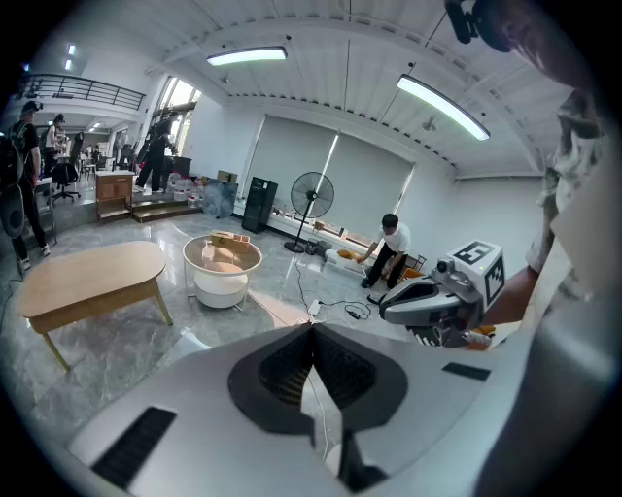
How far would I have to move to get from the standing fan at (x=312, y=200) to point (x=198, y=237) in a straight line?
The estimated distance from point (x=198, y=237) to the standing fan at (x=312, y=200) is 193 centimeters.
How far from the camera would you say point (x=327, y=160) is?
Along the camera's viewing axis, point (x=327, y=160) is 299 centimeters out.
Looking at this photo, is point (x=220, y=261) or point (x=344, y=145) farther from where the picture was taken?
Comparing point (x=344, y=145) and point (x=220, y=261), the more distant object is point (x=344, y=145).
